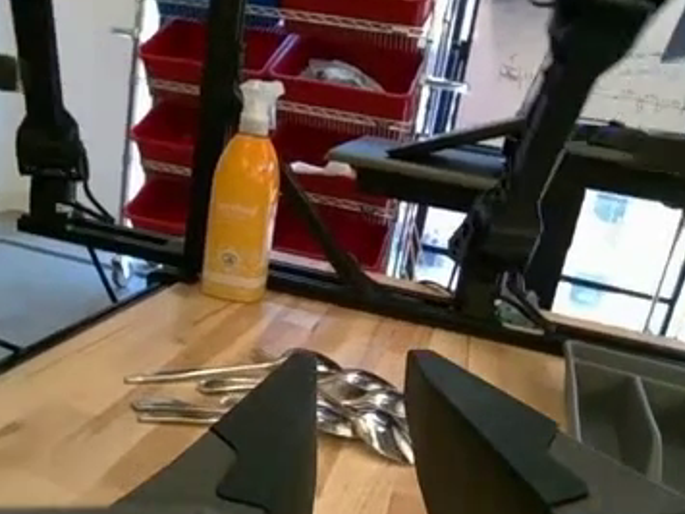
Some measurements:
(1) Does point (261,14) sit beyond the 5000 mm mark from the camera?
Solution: No
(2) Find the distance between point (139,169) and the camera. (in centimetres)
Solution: Around 264.9 cm
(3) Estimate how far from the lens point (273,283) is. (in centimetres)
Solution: Around 79.5 cm
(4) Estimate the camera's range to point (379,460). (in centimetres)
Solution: Around 45.2 cm
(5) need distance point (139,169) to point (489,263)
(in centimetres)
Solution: Around 219.4 cm
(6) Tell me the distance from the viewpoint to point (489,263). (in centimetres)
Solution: Around 75.5 cm
